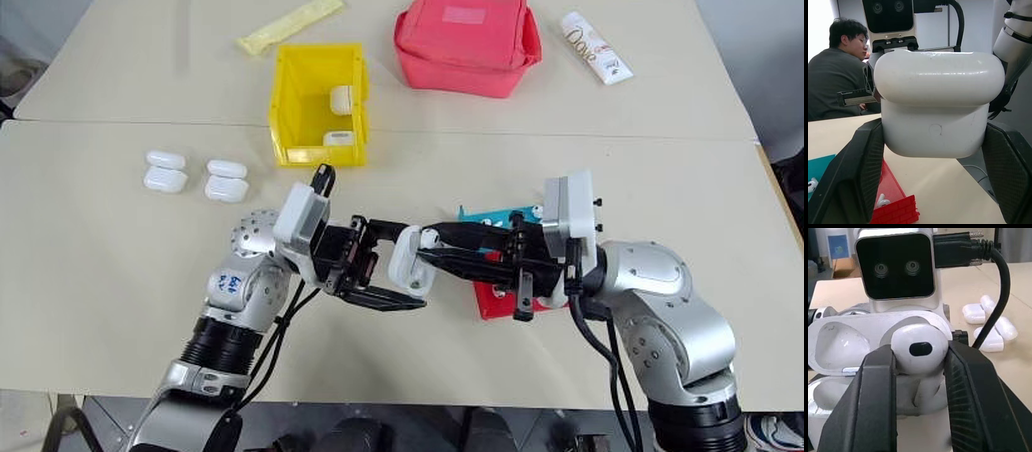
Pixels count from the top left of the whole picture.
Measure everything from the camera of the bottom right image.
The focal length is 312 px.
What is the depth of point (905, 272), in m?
0.160
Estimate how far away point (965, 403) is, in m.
0.070
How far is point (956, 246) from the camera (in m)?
0.161
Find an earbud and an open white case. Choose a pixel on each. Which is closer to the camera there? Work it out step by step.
Earbud: pixel (918, 349), depth ~ 9.6 cm
Open white case: pixel (838, 345), depth ~ 14.7 cm
Depths: 9.6 < 14.7
Closer: earbud
